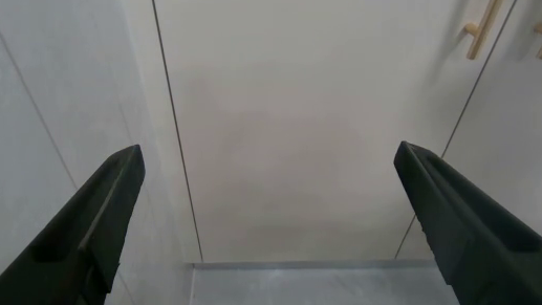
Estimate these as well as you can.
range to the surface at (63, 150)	23.1 cm
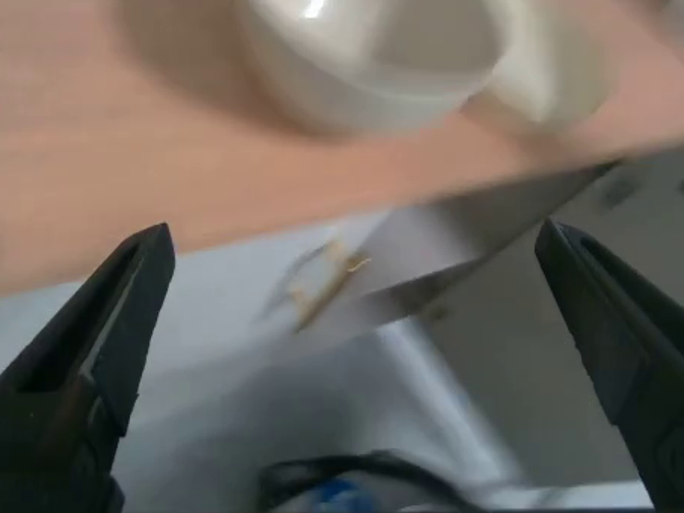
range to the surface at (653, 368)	8.9 cm
